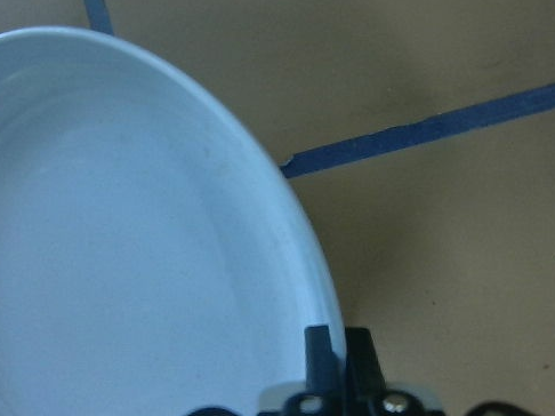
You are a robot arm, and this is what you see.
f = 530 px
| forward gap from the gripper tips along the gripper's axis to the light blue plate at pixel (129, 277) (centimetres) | 5.5 |
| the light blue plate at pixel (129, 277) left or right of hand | left |
